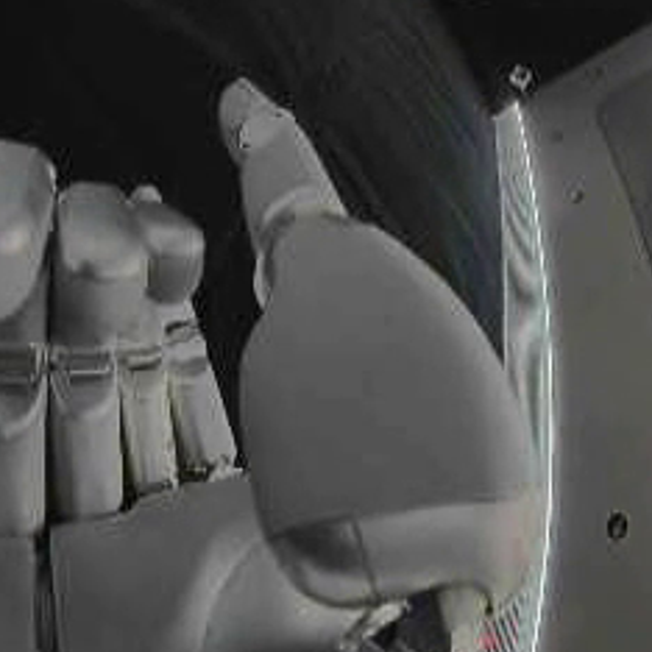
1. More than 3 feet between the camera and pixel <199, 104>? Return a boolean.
false
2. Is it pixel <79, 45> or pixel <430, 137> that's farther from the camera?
Measured from the camera, the farther of pixel <79, 45> and pixel <430, 137> is pixel <430, 137>.
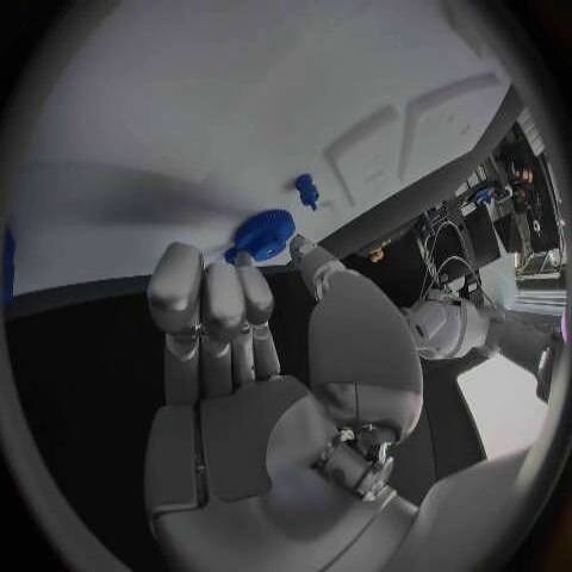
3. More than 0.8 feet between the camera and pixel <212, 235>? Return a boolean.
false
